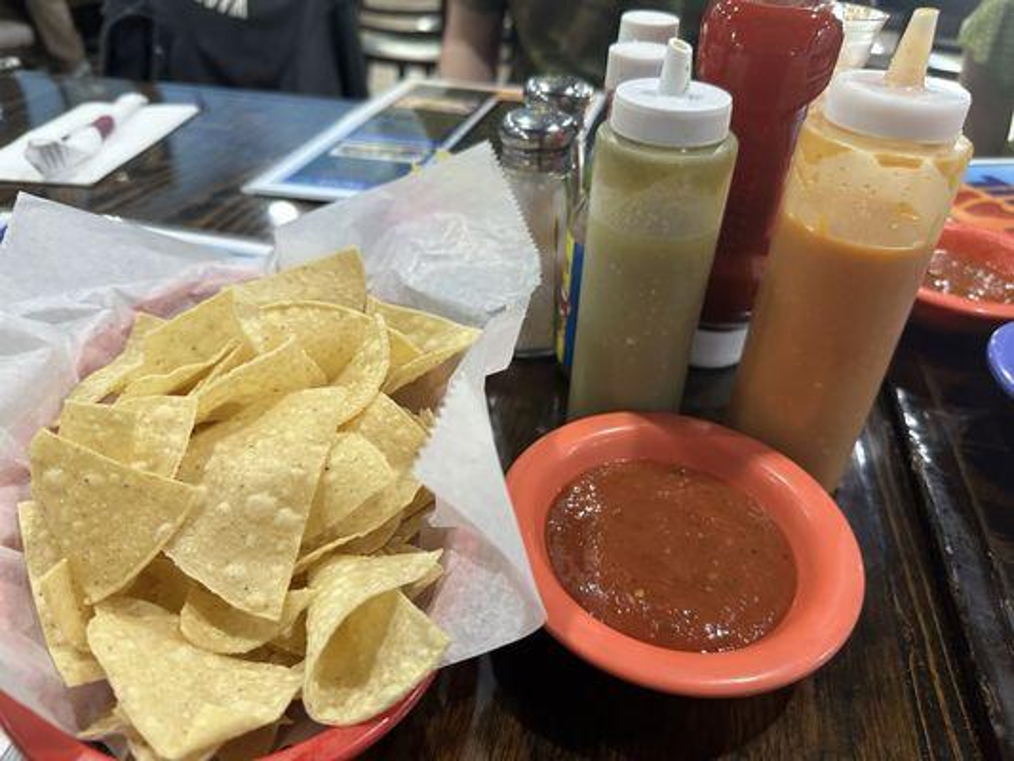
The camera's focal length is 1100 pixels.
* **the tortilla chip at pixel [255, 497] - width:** 1.8 inches
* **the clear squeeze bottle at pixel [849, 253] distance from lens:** 16.3 inches
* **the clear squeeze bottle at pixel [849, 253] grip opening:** 2.3 inches
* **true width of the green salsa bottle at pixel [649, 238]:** 2.0 inches
